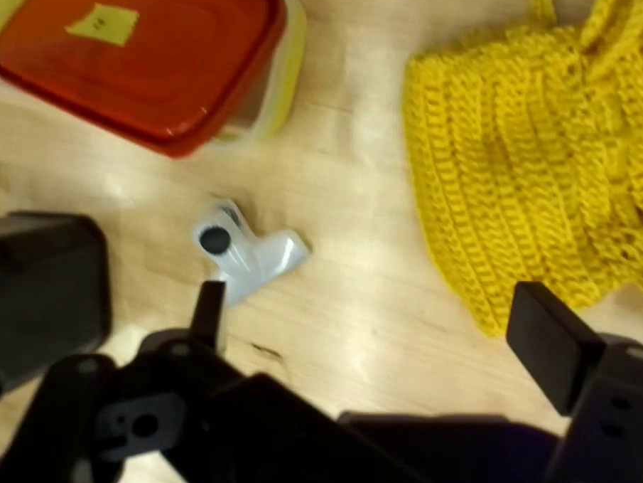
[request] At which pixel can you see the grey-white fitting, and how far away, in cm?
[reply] (254, 255), 37 cm
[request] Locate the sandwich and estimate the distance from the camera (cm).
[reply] I don't see the sandwich anywhere in the frame.
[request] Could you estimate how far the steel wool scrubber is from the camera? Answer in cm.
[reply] I don't see a steel wool scrubber.
